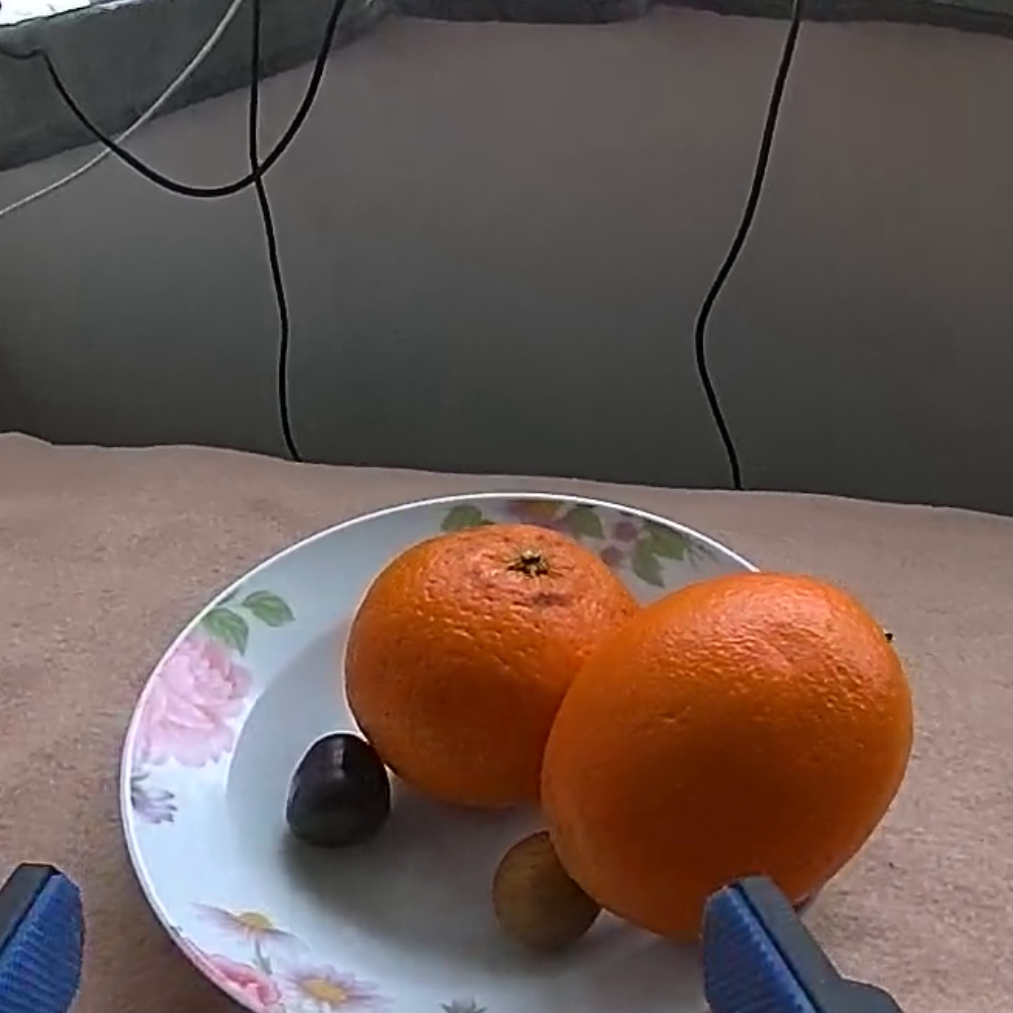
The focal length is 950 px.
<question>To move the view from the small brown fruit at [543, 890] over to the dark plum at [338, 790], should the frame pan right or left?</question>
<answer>left</answer>
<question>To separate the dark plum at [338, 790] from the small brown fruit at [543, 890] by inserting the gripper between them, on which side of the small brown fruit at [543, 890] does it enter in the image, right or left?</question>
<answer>left</answer>
